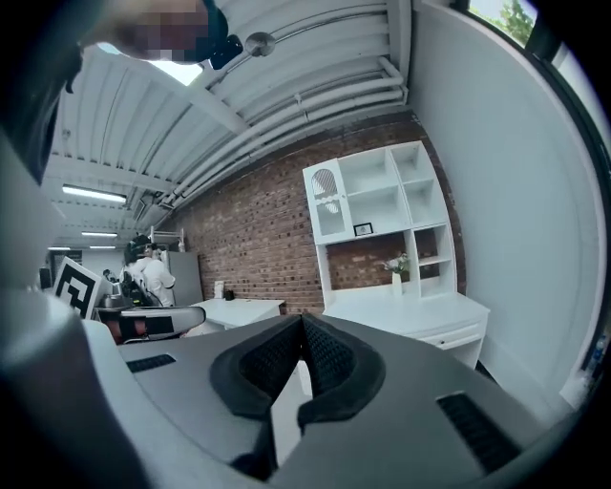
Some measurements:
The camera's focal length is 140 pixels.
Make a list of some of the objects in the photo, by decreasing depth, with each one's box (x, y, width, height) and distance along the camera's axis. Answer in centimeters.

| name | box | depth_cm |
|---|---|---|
| gray cabinet | [164, 251, 39, 56] | 181.3 |
| white table | [188, 299, 96, 37] | 122.8 |
| small black picture frame | [353, 223, 20, 14] | 116.1 |
| white flower vase | [392, 273, 11, 24] | 96.8 |

